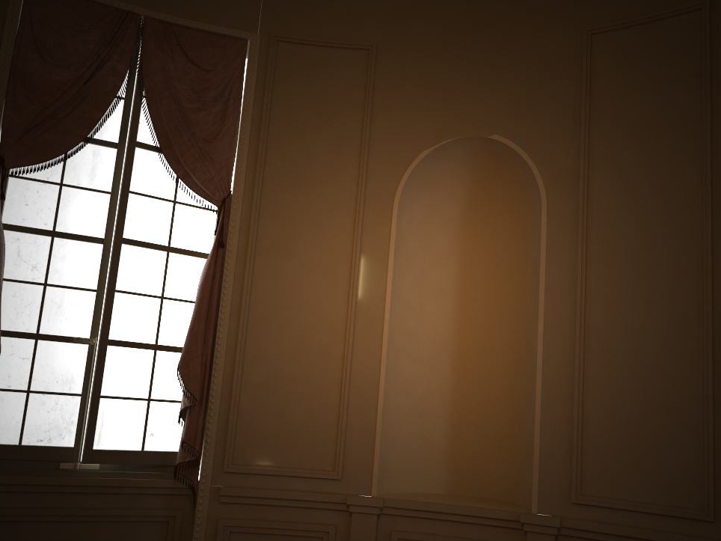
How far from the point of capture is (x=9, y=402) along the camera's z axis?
12.7 ft

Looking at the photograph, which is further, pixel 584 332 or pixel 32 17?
pixel 32 17

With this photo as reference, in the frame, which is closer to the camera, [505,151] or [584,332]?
[584,332]

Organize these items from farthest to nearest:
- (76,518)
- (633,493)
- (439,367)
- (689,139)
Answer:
(439,367) → (76,518) → (689,139) → (633,493)

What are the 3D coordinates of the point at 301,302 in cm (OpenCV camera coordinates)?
(-37, 20, 415)

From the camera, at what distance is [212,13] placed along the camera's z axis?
4444 mm

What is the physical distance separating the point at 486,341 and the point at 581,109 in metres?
1.57

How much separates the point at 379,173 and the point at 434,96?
2.06 ft

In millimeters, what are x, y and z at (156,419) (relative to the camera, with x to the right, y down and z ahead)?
(-1240, 908, 4075)

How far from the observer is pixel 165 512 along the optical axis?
158 inches

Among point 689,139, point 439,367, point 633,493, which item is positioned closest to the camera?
point 633,493

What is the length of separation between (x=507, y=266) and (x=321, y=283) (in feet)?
4.07

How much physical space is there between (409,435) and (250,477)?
3.34ft

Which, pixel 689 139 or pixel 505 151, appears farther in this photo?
pixel 505 151

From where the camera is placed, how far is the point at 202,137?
429 cm

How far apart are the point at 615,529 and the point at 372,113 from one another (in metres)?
2.88

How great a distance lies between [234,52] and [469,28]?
1545mm

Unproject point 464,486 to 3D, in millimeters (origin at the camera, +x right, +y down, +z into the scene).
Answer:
(667, 1394, 4193)

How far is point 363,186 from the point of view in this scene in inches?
168

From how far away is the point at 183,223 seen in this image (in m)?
4.33

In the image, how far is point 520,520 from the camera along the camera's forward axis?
3538mm

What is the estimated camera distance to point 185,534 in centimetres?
406

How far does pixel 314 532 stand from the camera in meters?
3.85
